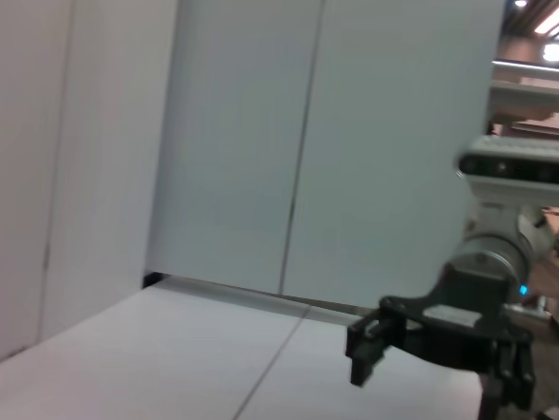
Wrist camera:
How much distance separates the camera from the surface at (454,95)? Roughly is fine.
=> Somewhere near 4 feet.
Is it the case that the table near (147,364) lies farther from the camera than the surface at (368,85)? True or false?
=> False.
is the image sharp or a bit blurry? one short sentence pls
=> It's a bit blurry overall.
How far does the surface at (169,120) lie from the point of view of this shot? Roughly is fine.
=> The surface at (169,120) sits about 4 feet away.
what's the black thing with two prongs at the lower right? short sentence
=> It's a robot gripper.
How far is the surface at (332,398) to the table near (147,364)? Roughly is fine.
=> 1 foot
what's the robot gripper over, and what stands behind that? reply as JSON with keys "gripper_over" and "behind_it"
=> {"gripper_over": "white flat surface", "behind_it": "upright pale panels"}
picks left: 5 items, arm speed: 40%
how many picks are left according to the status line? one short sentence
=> There are 5 items left to pick.
